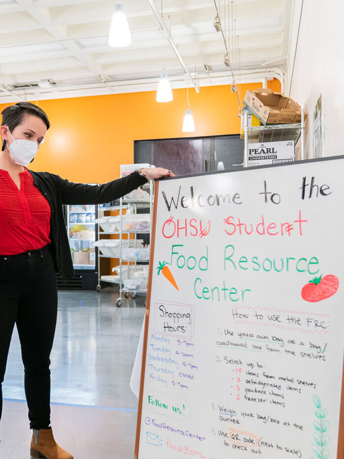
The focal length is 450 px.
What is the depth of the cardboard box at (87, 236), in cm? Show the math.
Endpoints: (76, 234), (95, 236)
Actual size ≈ 37.5 cm
Size in pixels = √((95 − 76)² + (236 − 234)²) = 19 px
Distance from the camera = focal length × actual size / size in pixels = 450 × 37.5 / 19 = 888.2 cm
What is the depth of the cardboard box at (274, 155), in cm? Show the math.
Endpoints: (248, 155), (294, 151)
Actual size ≈ 38.0 cm
Size in pixels = √((294 − 248)² + (155 − 151)²) = 46 px
Distance from the camera = focal length × actual size / size in pixels = 450 × 38.0 / 46 = 371.7 cm
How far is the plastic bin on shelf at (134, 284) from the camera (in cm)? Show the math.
Endpoints: (123, 284), (147, 285)
Actual size ≈ 37.8 cm
Size in pixels = √((147 − 123)² + (285 − 284)²) = 24 px
Distance from the camera = focal length × actual size / size in pixels = 450 × 37.8 / 24 = 708.8 cm
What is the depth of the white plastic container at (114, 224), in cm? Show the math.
Endpoints: (113, 216), (113, 233)
Actual size ≈ 29.2 cm
Size in pixels = 233 − 216 = 17 px
Distance from the camera = focal length × actual size / size in pixels = 450 × 29.2 / 17 = 772.9 cm
